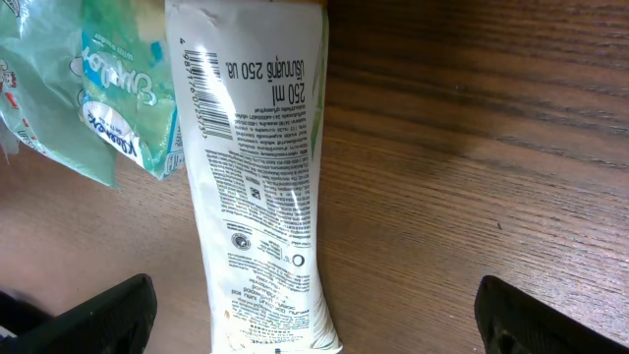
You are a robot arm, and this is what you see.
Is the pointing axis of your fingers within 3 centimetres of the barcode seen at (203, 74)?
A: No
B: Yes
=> A
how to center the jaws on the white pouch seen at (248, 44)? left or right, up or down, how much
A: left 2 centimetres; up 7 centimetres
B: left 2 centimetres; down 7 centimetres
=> A
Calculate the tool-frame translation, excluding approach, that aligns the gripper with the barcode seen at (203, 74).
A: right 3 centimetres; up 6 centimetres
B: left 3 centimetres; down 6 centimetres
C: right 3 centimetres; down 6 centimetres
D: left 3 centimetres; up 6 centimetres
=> D
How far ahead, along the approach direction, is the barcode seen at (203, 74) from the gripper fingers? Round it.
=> 2 centimetres
